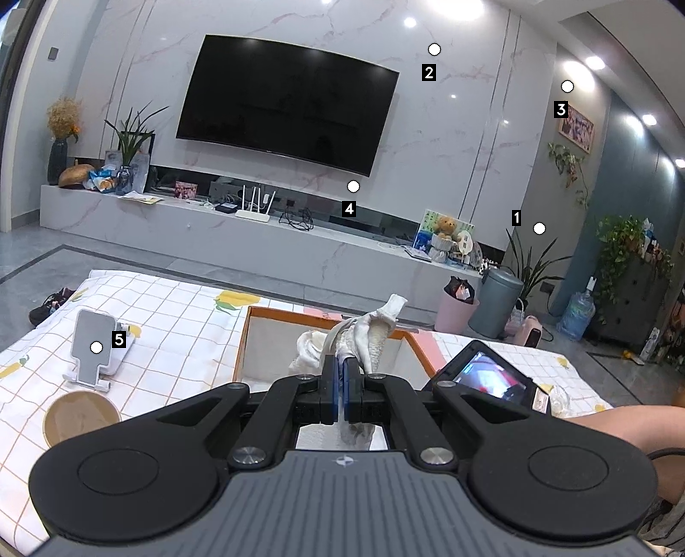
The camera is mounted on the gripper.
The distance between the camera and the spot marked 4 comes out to 6 feet.
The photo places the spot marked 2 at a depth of 5 feet.
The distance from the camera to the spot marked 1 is 7 feet.
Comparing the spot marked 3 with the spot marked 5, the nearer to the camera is the spot marked 5.
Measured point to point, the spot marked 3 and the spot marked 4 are 7 feet apart.
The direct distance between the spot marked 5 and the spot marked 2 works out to 7 feet.
